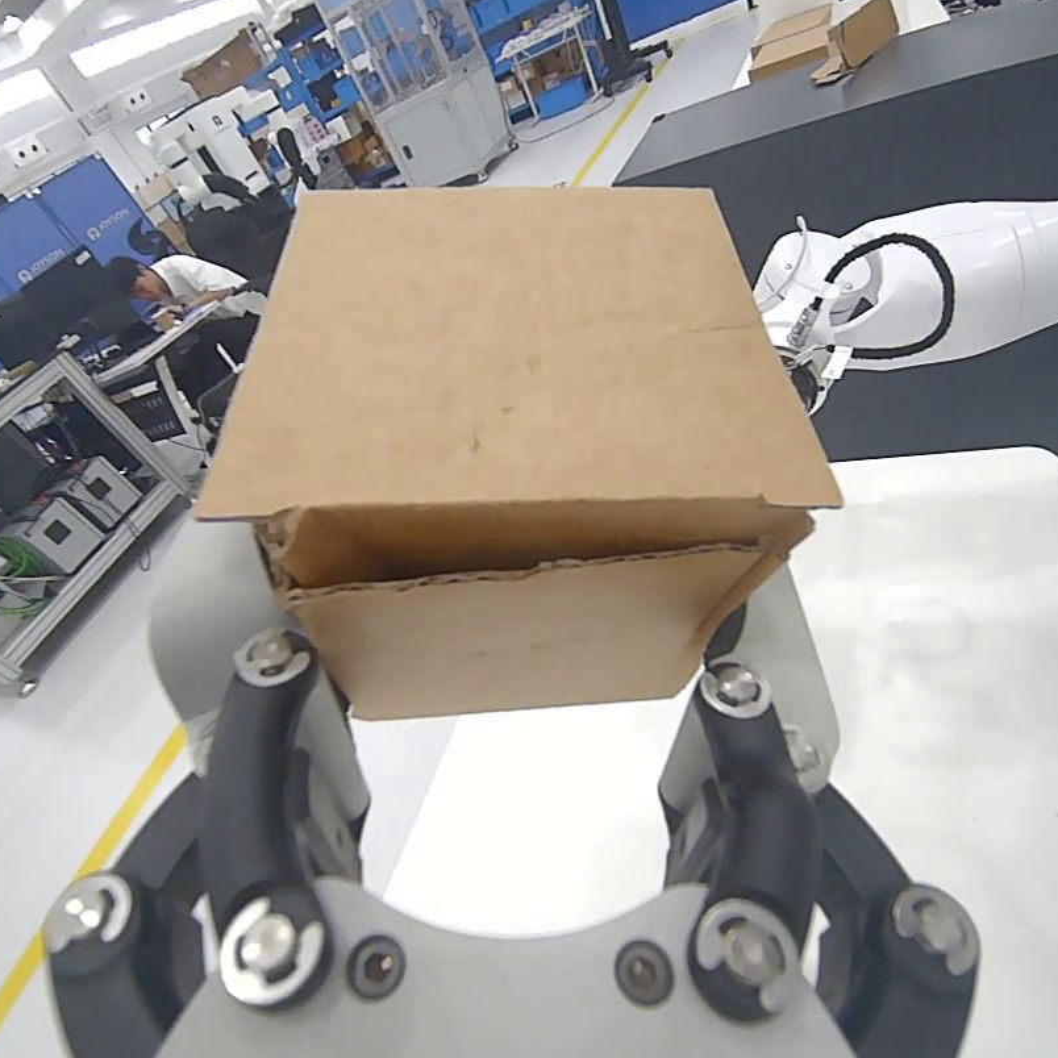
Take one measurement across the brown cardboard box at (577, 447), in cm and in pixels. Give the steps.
Actual size ~ 8.3 cm
Endpoints: (213, 462), (817, 438)
Apparent size = sqrt((817 - 213)**2 + (462 - 438)**2) = 604 px
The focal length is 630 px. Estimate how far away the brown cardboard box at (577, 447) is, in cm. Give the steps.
Depth = focal length * actual size / apparent size = 630 * 8.3 / 604 = 8.7 cm
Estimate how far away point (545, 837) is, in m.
0.585
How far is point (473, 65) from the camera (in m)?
5.530
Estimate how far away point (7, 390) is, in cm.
257.5
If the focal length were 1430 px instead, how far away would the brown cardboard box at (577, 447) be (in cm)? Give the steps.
Depth = focal length * actual size / apparent size = 1430 * 8.3 / 604 = 19.7 cm
